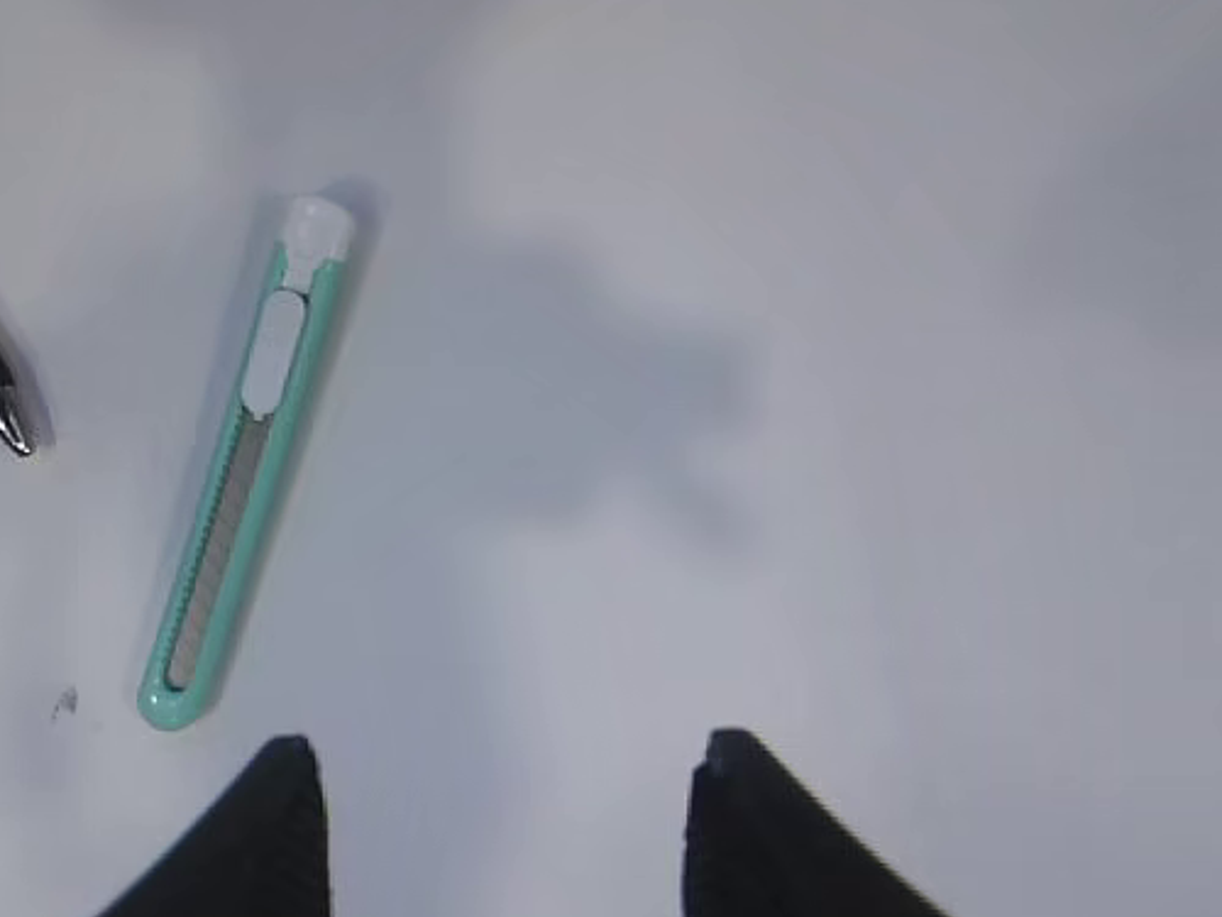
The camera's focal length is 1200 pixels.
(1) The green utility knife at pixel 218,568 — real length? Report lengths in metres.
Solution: Around 0.126 metres.
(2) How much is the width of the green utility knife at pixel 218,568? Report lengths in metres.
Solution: Around 0.017 metres.
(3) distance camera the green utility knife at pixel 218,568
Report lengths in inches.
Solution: Around 11.0 inches.
